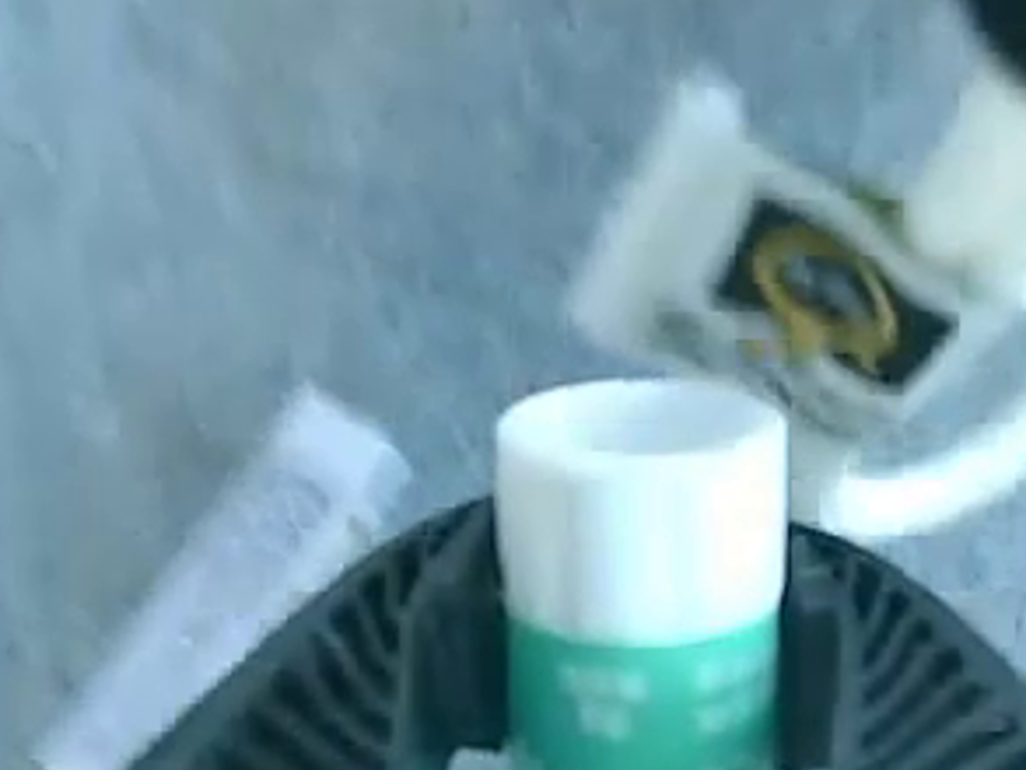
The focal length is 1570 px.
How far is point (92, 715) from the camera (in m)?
0.222
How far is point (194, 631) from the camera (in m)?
0.226
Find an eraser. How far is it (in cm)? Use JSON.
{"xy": [229, 593], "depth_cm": 22.7}
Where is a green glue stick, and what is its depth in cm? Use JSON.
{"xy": [635, 743], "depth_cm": 11.4}
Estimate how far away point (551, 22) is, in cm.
26.0
